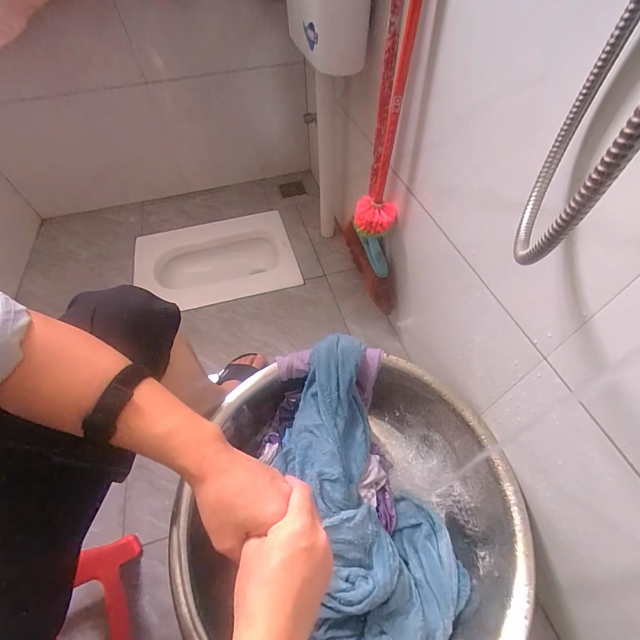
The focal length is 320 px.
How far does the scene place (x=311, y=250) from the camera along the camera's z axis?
1170mm

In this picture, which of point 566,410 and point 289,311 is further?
point 289,311

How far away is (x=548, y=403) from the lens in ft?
1.46

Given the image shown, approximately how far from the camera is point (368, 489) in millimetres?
606

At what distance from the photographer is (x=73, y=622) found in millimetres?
575

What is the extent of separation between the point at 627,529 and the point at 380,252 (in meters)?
0.68

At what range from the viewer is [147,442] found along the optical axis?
301 millimetres

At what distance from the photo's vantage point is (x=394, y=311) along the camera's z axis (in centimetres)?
89.7

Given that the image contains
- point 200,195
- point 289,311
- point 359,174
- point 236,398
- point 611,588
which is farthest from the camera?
point 200,195

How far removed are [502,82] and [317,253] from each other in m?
0.77

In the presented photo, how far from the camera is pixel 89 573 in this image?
0.51 metres

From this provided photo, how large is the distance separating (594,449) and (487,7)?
56.3 centimetres

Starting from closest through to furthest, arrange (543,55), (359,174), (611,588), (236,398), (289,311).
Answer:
1. (543,55)
2. (611,588)
3. (236,398)
4. (289,311)
5. (359,174)

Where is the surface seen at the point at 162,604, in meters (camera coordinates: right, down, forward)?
(-0.293, 0.529, 0.594)

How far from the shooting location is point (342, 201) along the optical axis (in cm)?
133.2

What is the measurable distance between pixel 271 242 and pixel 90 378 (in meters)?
1.00

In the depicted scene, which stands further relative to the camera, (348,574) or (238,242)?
(238,242)

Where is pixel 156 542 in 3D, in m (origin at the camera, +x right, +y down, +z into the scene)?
(-0.332, 0.452, 0.651)

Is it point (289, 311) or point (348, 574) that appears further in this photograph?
point (289, 311)

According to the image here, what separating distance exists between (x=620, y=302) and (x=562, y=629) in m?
0.58

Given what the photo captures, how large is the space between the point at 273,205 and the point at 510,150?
40.37 inches

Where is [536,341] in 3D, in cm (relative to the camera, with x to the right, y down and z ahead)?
(29.6, 2.9, 43.8)

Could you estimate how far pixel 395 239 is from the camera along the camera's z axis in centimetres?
80.0
